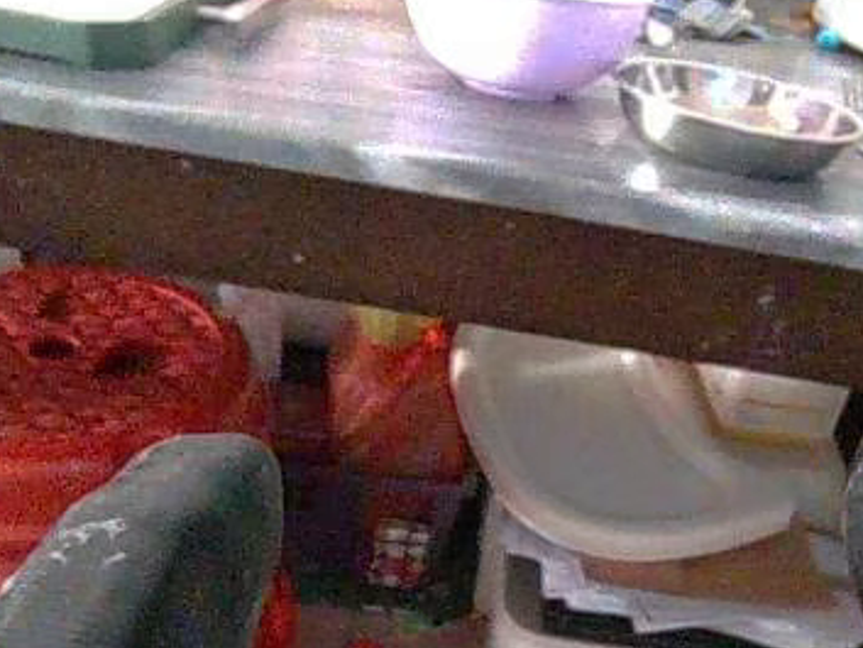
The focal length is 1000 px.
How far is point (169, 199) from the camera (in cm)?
45.1
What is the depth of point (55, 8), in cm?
45.9
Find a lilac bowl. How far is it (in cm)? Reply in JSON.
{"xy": [521, 23], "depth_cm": 49.3}
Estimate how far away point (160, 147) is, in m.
0.431
